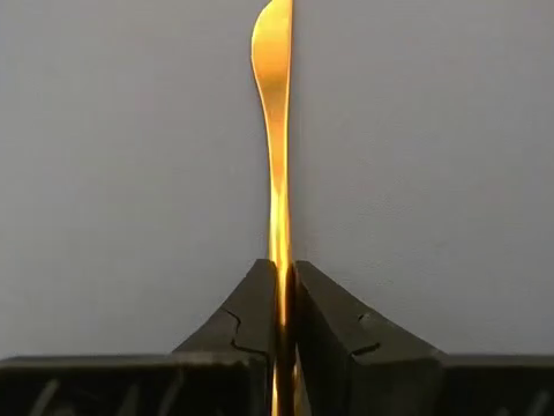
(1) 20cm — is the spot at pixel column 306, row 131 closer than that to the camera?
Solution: yes
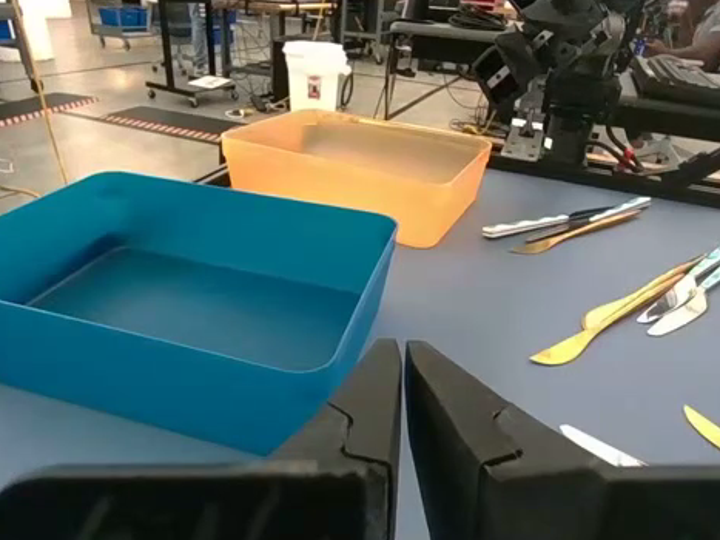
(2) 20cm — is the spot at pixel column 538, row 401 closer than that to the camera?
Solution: no
